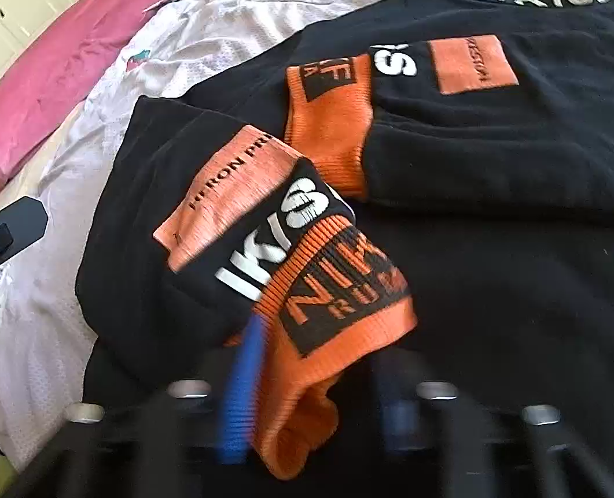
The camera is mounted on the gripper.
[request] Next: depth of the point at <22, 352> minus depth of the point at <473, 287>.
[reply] Roughly 10.8 cm farther from the camera.
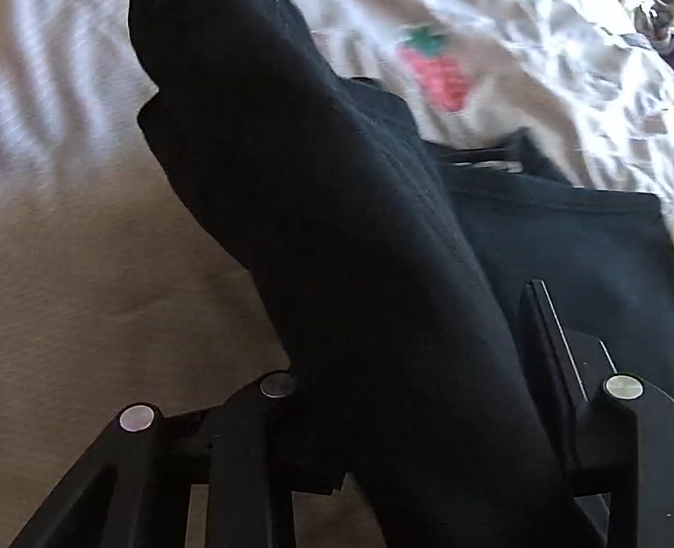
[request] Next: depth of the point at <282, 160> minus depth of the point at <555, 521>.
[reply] Roughly 2.0 cm farther from the camera.
